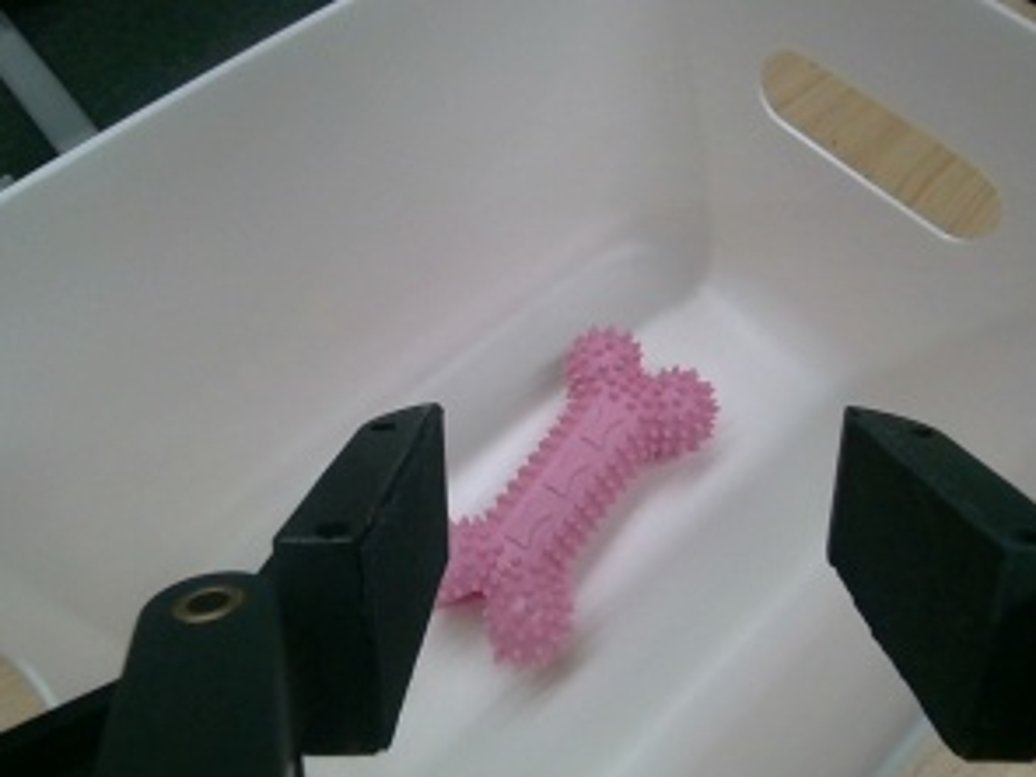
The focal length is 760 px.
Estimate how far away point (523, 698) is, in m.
0.247
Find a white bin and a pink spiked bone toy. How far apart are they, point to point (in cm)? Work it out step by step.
White bin: pixel (460, 180), depth: about 24.4 cm
Pink spiked bone toy: pixel (635, 418), depth: about 25.7 cm
Gap across the image: about 9.6 cm
Depth gap = 25.7 - 24.4 = 1.3 cm
Straight-line distance = sqrt(gap across the image^2 + depth gap^2) = sqrt(9.6^2 + 1.3^2) = 9.7 cm
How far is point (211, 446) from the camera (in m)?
0.237
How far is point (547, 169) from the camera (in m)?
0.268
